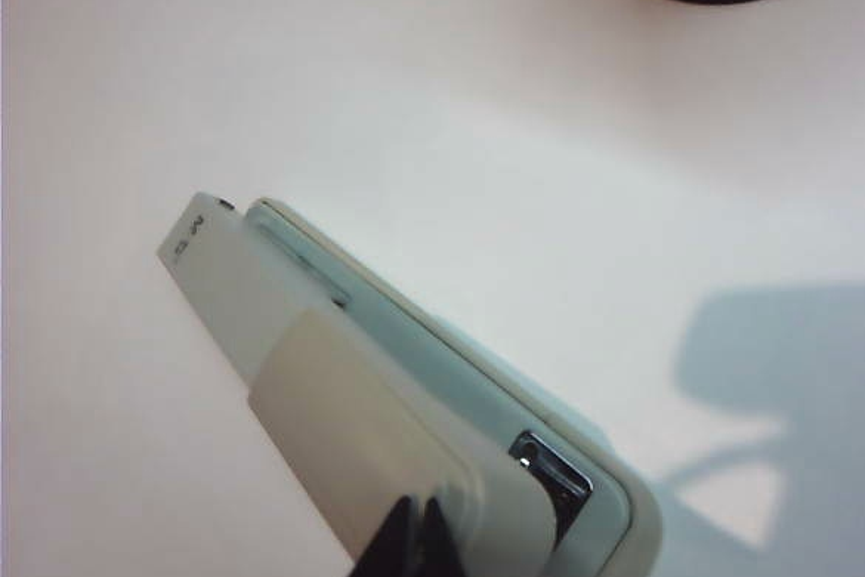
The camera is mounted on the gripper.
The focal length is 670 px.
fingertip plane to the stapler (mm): 26
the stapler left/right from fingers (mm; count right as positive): -9
